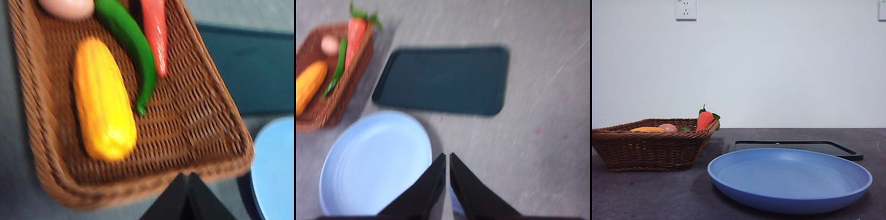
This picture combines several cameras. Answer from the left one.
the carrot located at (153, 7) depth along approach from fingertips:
13 inches
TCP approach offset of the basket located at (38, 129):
5 inches
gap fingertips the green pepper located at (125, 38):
12 inches
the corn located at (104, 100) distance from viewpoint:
12 inches
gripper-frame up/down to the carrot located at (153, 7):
up: 1 inch
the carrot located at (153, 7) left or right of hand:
left
